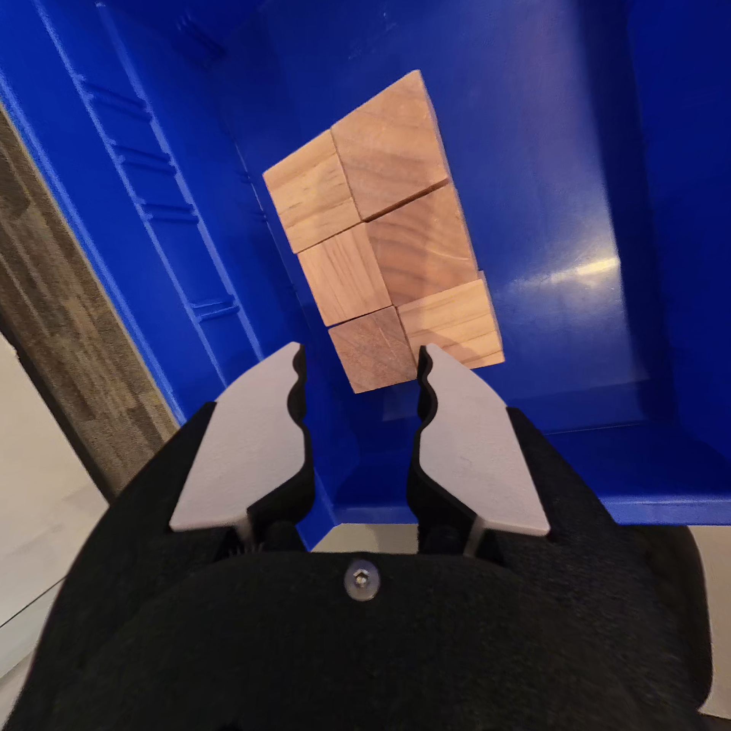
between the spot at column 42, row 483 and the spot at column 121, row 278 which is further from camera
Answer in a sentence.
Answer: The spot at column 42, row 483 is further away.
between the spot at column 24, row 361 and the spot at column 44, row 71 which is further from camera
Answer in a sentence.
Answer: The spot at column 24, row 361 is further away.
between the spot at column 64, row 259 and the spot at column 615, row 24 which is further from camera
Answer in a sentence.
Answer: The spot at column 64, row 259 is further away.
How far does the camera sit from the spot at column 29, row 659? Tell me briefly.
Answer: Estimated at 148 cm.
Distance of the spot at column 64, row 259 relative to the spot at column 615, row 24? Tell me briefly.
Answer: Just about 200 cm.
